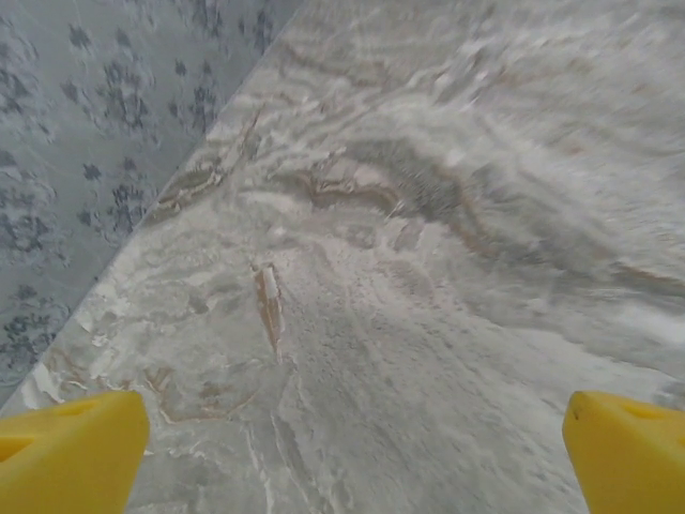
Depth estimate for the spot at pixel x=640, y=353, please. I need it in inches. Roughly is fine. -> 7in
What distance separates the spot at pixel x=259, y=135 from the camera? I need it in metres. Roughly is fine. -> 0.30m
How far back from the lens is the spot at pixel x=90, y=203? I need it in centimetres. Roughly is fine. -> 30cm
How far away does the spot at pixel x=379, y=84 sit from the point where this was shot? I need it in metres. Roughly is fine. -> 0.30m
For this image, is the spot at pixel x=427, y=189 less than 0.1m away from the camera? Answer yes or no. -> No
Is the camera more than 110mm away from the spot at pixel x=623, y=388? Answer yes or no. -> Yes
